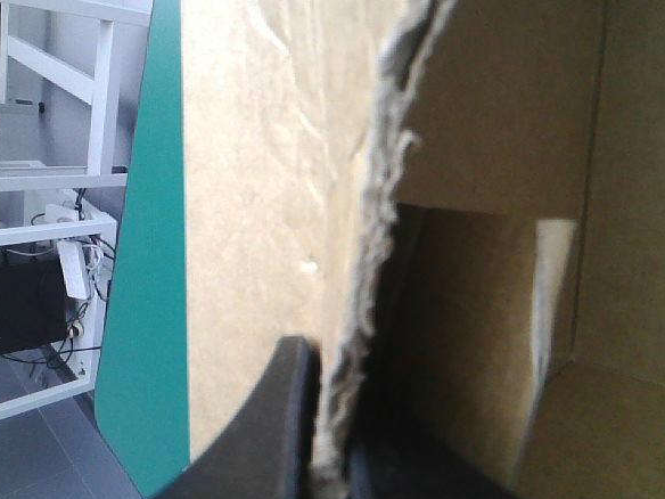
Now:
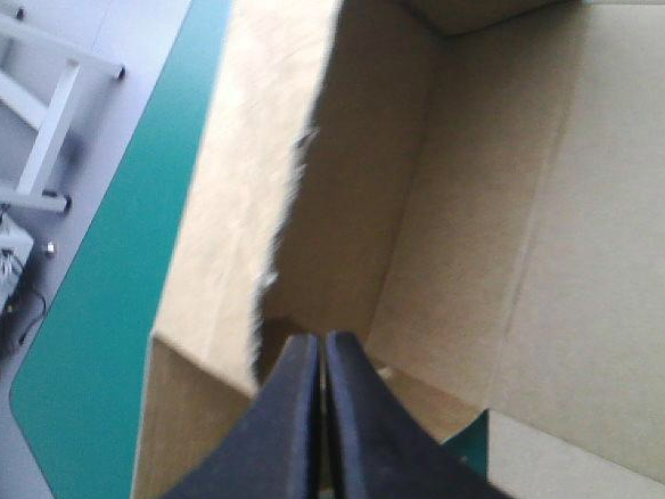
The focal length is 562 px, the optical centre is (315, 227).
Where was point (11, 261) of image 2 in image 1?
[101, 245]
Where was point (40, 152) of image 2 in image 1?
[98, 127]
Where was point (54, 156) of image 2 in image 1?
[112, 129]
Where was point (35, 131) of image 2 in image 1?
[89, 107]
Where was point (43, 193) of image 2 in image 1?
[113, 170]
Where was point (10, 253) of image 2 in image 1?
[98, 238]
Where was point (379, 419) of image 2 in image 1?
on the gripper
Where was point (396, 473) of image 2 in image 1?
on the gripper
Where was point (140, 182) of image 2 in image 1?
[157, 134]
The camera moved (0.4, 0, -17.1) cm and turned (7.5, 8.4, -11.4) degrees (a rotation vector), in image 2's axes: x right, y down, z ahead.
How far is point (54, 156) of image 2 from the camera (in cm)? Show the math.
Match in image 1: (112, 129)
Lens distortion: small
Without the rotation = (112, 129) rotated by (-7.5, -8.4, 11.4) degrees = (36, 151)
Shift in x = 36 - 54 = -18 px
Pixels from centre = 36 - 315 = -279 px
Depth = (focal length × move right - pixels from centre × move ahead) / shift = (562 × 0.4 - (-279) × (-17.1)) / (-18) = (224.8 - 4770.9) / (-18) = -4546.1 / (-18) = 252.6 cm
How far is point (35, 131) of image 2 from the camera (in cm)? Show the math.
Match in image 1: (89, 107)
Lens distortion: small
Without the rotation = (89, 107) rotated by (-7.5, -8.4, 11.4) degrees = (17, 124)
Shift in x = 17 - 35 = -18 px
Pixels from centre = 17 - 315 = -298 px
Depth = (focal length × move right - pixels from centre × move ahead) / shift = (562 × 0.4 - (-298) × (-17.1)) / (-18) = (224.8 - 5095.8) / (-18) = -4871 / (-18) = 270.6 cm
